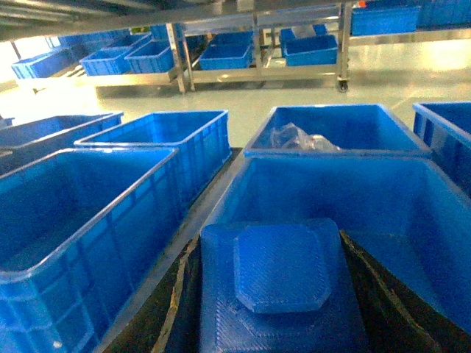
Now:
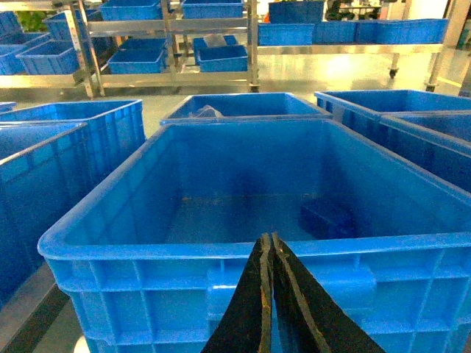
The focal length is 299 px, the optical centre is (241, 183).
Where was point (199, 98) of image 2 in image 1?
[283, 109]
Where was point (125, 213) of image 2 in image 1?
hidden
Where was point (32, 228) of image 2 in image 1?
[132, 256]
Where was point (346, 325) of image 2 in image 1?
on the gripper
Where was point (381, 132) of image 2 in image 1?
out of view
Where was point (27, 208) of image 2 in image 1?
[129, 239]
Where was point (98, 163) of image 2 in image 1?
[186, 180]
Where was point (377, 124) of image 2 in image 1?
out of view
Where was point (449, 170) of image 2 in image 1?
out of view
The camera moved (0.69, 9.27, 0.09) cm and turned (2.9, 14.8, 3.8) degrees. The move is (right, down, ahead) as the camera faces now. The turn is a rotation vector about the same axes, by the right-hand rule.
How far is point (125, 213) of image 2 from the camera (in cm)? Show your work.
Match in image 1: hidden, so can't triangulate
Depth ~ 30.3 cm
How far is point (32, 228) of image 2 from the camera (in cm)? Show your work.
Match in image 1: (132, 256)
Lens distortion: small
Corrected for the turn = (132, 256) rotated by (-2.9, -14.8, -3.8) degrees = (37, 295)
Shift in y = 295 - 228 = 67 px
Pixels from centre = 295 - 183 = 112 px
Depth = (focal length * move down - pixels from centre * move ahead) / shift = (299 * 9.27 - 112 * 0.09) / 67 = (2771.73 - 10.08) / 67 = 2761.65 / 67 = 41.2 cm
